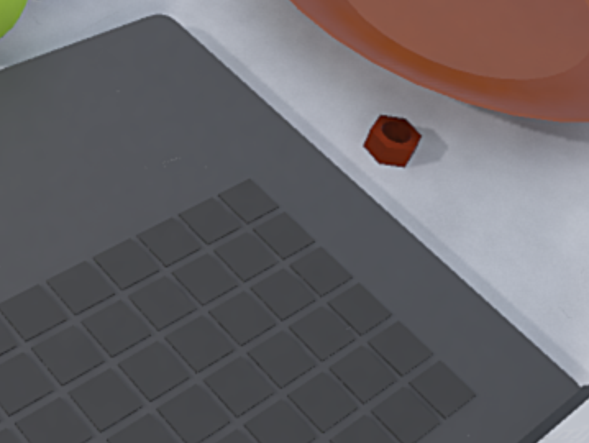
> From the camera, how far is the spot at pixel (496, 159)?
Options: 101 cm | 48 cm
48 cm
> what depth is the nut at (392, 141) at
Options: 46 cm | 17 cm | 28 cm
46 cm
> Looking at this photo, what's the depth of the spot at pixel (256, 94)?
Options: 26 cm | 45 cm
45 cm
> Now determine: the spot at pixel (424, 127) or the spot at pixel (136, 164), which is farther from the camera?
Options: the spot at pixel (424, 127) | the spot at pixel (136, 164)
the spot at pixel (424, 127)
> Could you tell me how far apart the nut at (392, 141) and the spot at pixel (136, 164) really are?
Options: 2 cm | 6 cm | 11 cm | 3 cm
11 cm
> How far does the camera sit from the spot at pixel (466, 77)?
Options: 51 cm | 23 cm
51 cm
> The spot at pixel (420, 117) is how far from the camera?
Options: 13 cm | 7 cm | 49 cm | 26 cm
49 cm
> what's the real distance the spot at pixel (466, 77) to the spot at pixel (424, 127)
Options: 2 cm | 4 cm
4 cm
